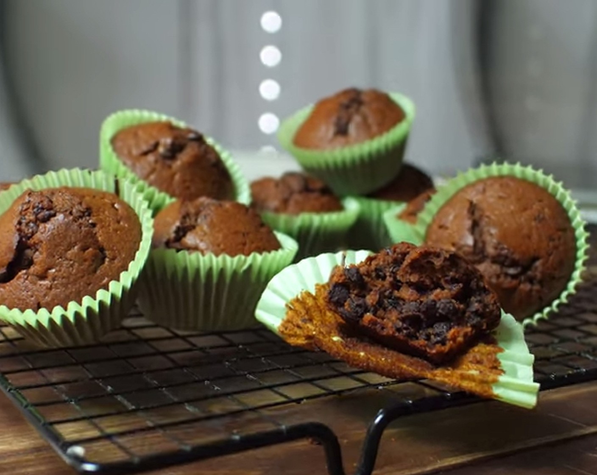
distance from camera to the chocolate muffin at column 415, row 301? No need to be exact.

44 cm

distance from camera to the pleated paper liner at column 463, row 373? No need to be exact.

42 cm

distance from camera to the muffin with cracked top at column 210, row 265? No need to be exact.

53 cm

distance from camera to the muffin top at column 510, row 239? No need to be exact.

53 cm

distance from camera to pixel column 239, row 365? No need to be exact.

51 cm

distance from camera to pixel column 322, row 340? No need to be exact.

44 cm

